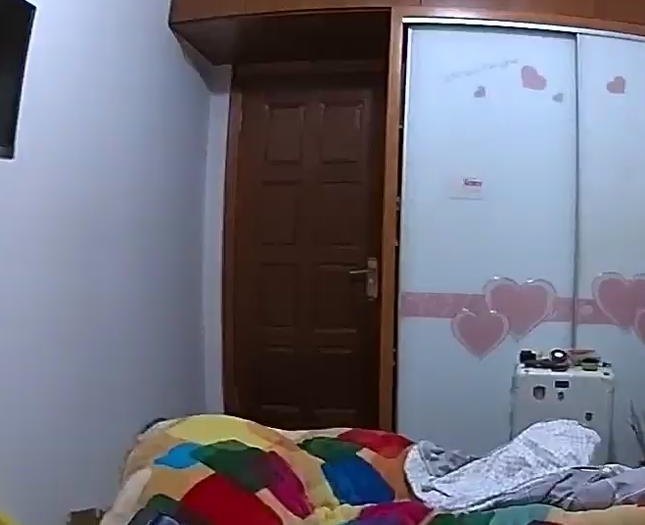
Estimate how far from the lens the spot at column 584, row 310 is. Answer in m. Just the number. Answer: 2.25
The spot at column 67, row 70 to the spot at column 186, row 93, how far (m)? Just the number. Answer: 1.07
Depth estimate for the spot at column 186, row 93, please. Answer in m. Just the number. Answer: 2.89
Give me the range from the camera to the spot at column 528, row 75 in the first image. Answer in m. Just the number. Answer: 2.32
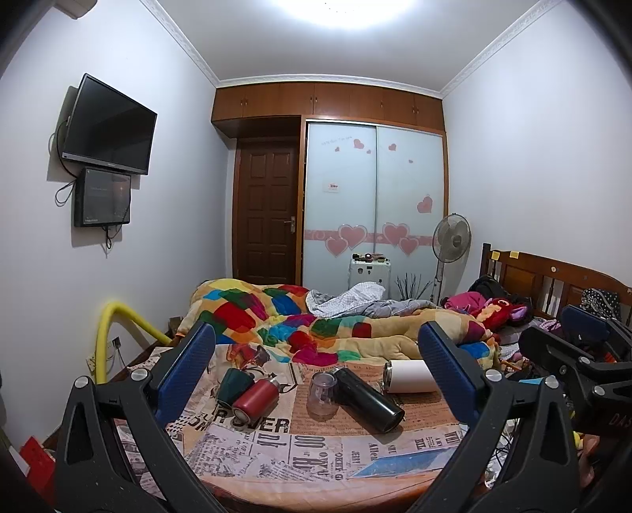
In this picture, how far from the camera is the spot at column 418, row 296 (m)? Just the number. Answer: 2.40
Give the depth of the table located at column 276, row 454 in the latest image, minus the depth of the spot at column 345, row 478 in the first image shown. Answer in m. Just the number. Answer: -0.87
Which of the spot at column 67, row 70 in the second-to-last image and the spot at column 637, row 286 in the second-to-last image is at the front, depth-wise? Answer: spot at column 67, row 70 in the second-to-last image
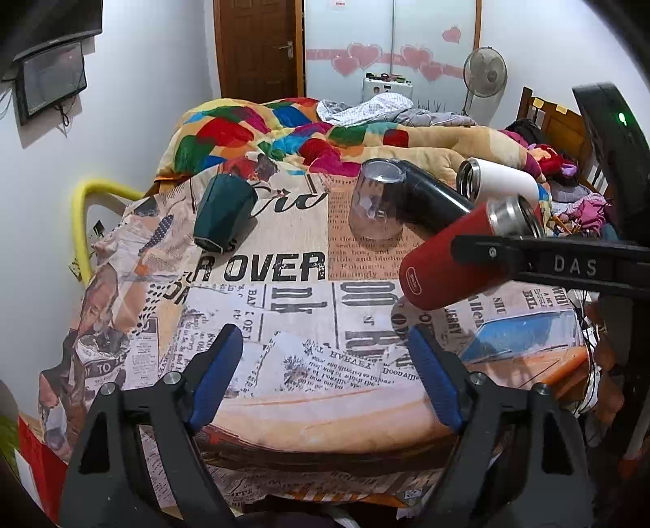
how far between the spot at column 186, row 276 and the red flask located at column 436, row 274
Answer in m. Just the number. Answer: 0.38
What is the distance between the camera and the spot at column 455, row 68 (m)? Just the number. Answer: 1.48
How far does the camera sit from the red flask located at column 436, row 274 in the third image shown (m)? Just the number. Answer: 0.18
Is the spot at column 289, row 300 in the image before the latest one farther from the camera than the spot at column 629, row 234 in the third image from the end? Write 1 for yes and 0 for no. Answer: 0
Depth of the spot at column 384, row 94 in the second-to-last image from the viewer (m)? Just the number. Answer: 2.16
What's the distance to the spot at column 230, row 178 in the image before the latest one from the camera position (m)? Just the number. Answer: 2.95
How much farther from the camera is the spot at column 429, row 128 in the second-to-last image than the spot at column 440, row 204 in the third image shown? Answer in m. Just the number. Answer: 1.92
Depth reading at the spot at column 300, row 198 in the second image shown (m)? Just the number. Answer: 2.35
